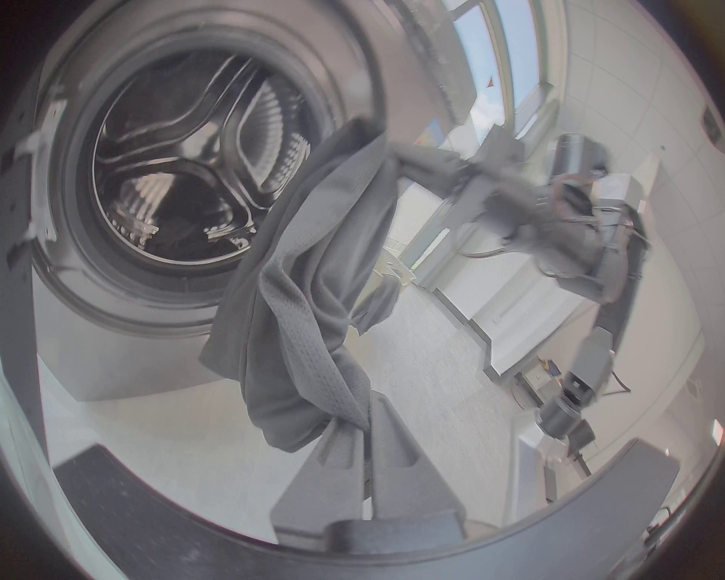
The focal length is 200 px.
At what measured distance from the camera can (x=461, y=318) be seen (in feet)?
7.520

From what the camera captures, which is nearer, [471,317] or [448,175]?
[448,175]

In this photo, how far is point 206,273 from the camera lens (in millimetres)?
271

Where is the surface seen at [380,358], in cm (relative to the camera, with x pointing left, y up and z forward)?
(-8.1, -31.7, 87.8)

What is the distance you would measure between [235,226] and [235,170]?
16.3cm

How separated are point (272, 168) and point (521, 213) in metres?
0.538

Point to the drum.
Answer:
(167, 173)

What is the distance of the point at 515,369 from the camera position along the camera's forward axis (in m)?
1.453

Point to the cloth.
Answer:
[303,302]

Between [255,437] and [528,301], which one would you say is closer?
[255,437]

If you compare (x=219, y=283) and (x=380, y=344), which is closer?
(x=219, y=283)

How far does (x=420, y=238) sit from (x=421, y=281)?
51.5cm

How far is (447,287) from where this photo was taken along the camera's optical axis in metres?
2.301

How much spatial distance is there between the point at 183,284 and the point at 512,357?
2.188 metres

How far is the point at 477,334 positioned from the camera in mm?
2361

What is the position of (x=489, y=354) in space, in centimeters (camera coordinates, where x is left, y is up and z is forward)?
(-137.3, -70.2, 184.1)

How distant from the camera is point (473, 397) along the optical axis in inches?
43.42

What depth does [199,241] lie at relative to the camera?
1.050 feet

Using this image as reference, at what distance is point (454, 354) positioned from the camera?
1.443 meters
